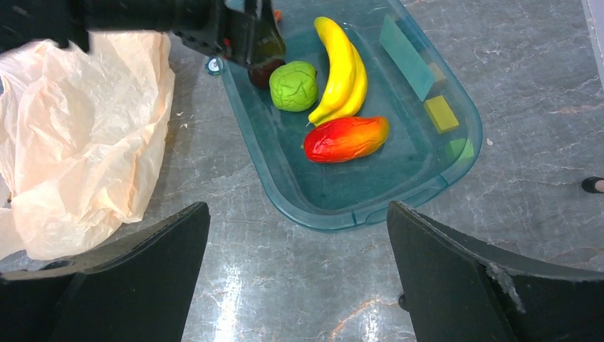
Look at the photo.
Pixel (373, 41) vs pixel (52, 221): is the first one farther from the camera? True or false?
true
Pixel (471, 300) vs pixel (392, 275): is the first one farther from the camera? True or false?
false
How far is pixel (274, 209) from where the picture was taken? Tell me briefly.
41.1 centimetres.
How far into the scene is pixel (305, 178), counting from the camera? Tell me briefly.
Estimated at 42.0 centimetres.
Measure how far pixel (305, 178) and pixel (274, 209) are from each other. Tell me briefly.
About 6.0 centimetres apart.
what is distance of pixel (408, 80) to the camera
Tell me briefly.
Close to 41.8 centimetres.
